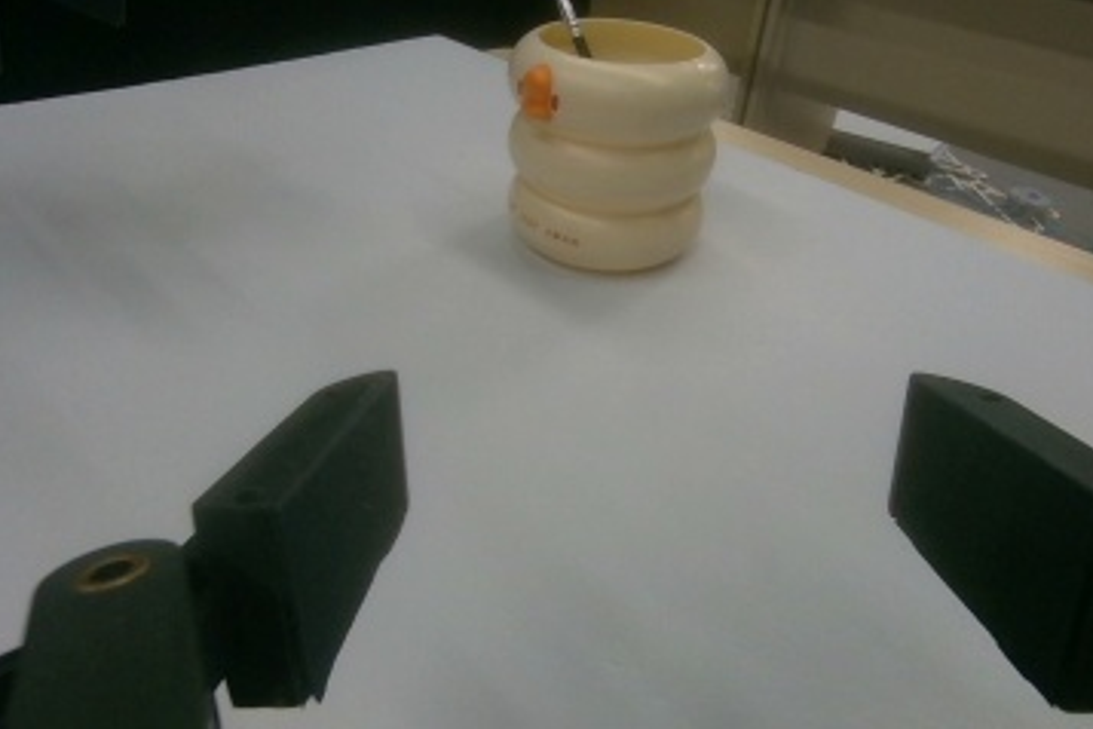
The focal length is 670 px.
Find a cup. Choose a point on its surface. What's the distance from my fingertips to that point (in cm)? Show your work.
Where the fingertips would meet: pixel (639, 400), depth: about 11.2 cm
Cup: pixel (607, 139), depth: about 28.2 cm
Ahead = object depth - fingertip depth = 28.2 - 11.2 = 17.0 cm
Right of the fingertips: about 0.0 cm
Down from the fingertips: about -10.0 cm
Straight-line distance = sqrt(ahead^2 + right^2 + down^2) = sqrt(17.0^2 + 0.0^2 + (-10.0)^2) = 19.7 cm
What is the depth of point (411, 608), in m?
0.189
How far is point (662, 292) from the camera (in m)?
0.322
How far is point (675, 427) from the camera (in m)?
0.252
